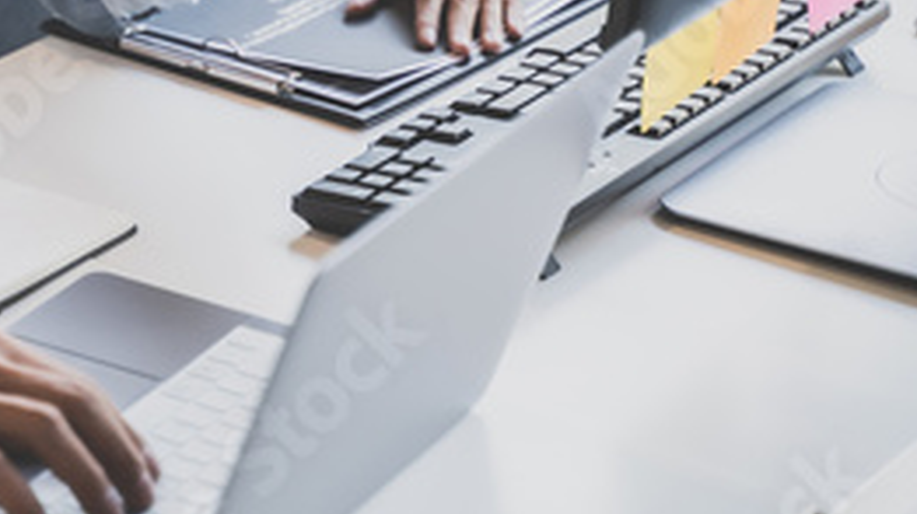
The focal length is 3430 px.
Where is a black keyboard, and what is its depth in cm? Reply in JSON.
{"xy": [624, 131], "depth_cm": 159.5}
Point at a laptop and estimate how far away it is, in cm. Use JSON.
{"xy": [229, 414], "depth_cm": 136.5}
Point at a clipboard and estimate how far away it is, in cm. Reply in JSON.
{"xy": [306, 15], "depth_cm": 176.6}
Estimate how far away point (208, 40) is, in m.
1.729
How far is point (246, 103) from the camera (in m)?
1.680
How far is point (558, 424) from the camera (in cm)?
139.5
